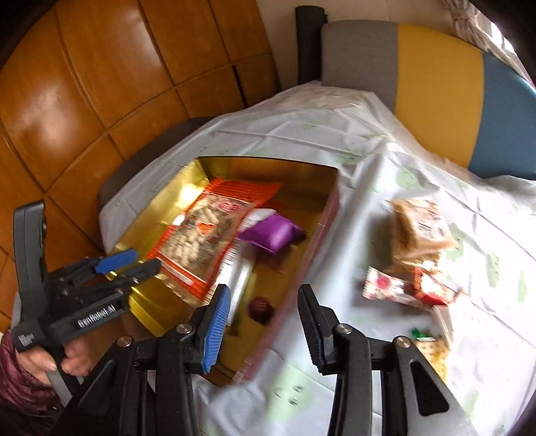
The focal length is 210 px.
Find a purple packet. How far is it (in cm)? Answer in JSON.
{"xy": [276, 232], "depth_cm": 22.2}
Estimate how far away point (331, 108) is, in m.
0.464
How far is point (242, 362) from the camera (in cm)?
18.3
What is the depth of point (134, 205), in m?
0.428
